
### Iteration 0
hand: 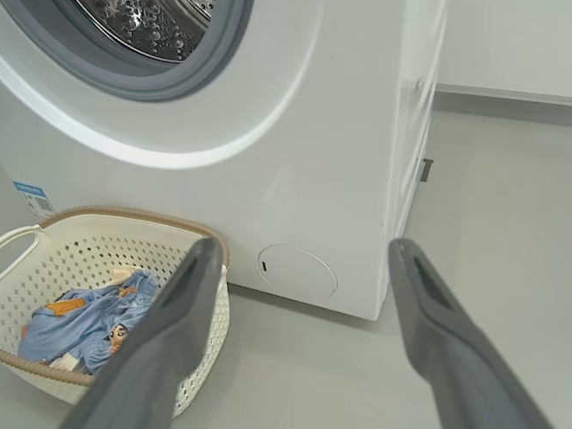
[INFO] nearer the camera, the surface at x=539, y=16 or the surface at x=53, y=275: the surface at x=53, y=275
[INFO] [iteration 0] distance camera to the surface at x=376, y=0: 13.2 inches
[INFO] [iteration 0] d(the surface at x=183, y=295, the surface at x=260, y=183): 16.0 inches

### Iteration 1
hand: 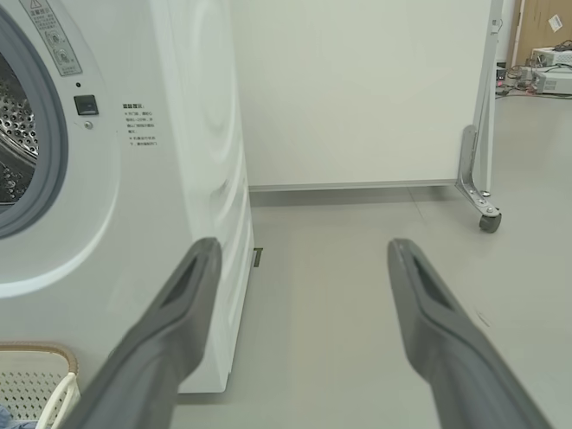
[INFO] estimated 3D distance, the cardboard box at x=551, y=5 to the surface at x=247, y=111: 103.8 inches
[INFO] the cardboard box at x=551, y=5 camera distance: 108.8 inches
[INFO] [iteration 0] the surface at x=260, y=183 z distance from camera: 19.3 inches
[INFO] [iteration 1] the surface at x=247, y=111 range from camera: 45.0 inches
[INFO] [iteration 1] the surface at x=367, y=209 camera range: 49.8 inches
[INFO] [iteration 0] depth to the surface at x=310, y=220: 19.8 inches
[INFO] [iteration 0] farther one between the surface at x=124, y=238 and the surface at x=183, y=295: the surface at x=124, y=238
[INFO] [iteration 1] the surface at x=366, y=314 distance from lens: 33.6 inches
